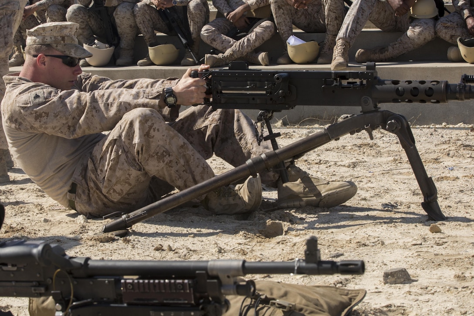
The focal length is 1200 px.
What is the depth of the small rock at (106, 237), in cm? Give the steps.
Opposite edges: (94, 238), (115, 237)
Real span ≈ 13.0 cm
Span in pixels = √((115 - 94)² + (238 - 237)²) = 21 px
Distance = focal length · real span / span in pixels = 1200 · 13.0 / 21 = 742.9 cm
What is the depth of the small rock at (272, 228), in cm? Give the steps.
Opposite edges: (259, 230), (283, 230)
Real span ≈ 15.5 cm
Span in pixels = 283 - 259 = 24 px
Distance = focal length · real span / span in pixels = 1200 · 15.5 / 24 = 775.0 cm
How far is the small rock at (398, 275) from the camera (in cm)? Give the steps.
Opposite edges: (382, 277), (409, 275)
Real span ≈ 13.3 cm
Span in pixels = √((409 - 382)² + (277 - 275)²) = 27 px
Distance = focal length · real span / span in pixels = 1200 · 13.3 / 27 = 591.1 cm
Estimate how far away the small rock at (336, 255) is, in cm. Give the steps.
Opposite edges: (329, 256), (343, 253)
Real span ≈ 8.1 cm
Span in pixels = √((343 - 329)² + (256 - 253)²) = 14 px
Distance = focal length · real span / span in pixels = 1200 · 8.1 / 14 = 694.3 cm
